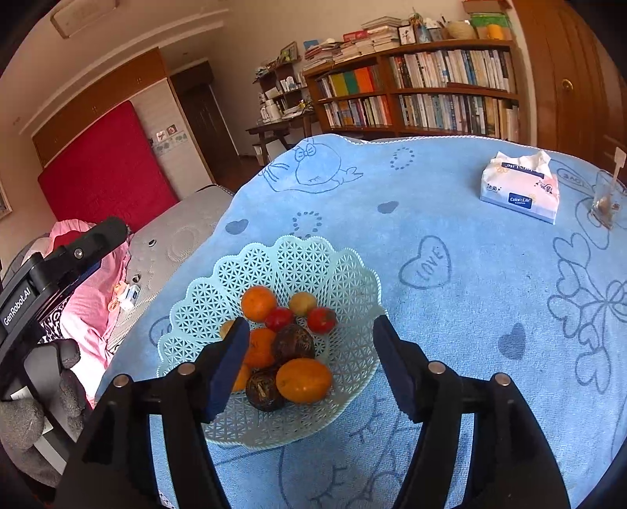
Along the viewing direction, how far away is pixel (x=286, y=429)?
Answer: 0.13 m from the camera.
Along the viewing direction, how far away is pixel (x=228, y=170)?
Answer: 4.32 m from the camera.
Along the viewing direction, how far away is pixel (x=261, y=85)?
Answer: 2.32 m from the camera.
